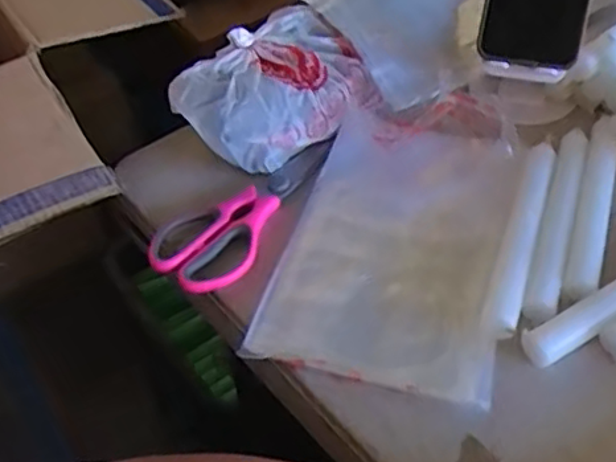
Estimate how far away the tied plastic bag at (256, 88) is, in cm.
60.1
